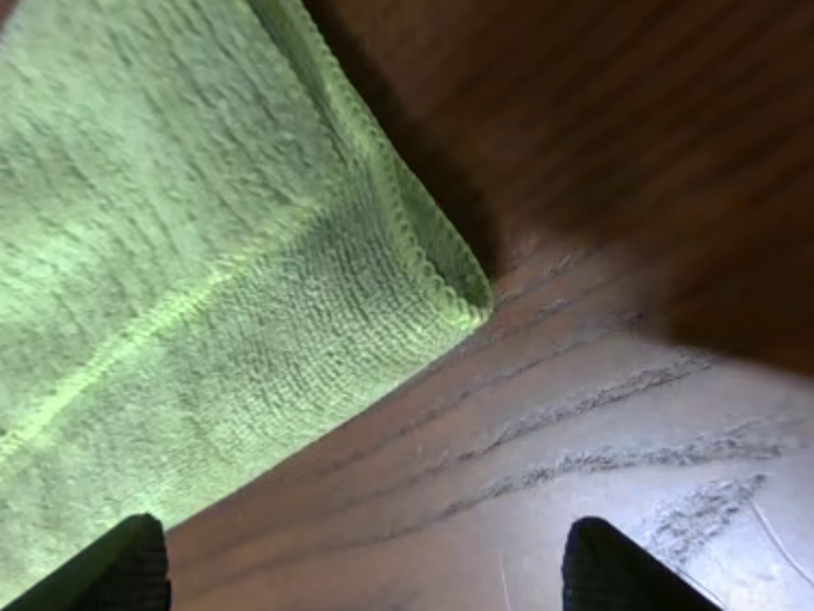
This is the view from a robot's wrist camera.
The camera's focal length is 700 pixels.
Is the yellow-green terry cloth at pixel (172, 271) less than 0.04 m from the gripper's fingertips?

No.

